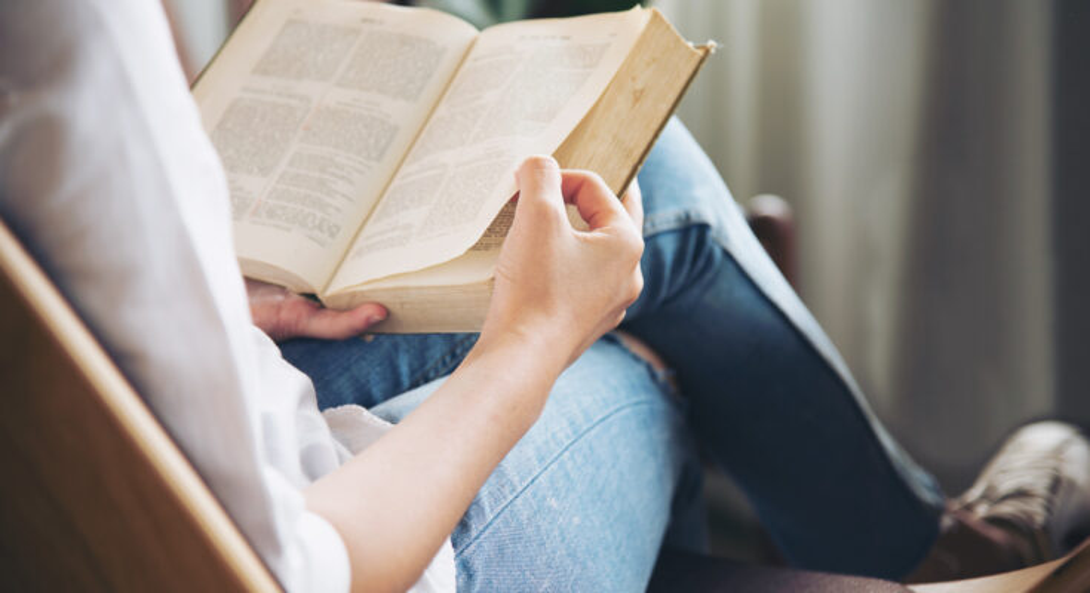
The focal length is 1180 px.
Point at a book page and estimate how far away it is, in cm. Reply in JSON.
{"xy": [487, 140], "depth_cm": 64.2}
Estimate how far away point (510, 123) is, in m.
0.640
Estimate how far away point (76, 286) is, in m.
0.418
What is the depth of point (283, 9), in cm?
78.2
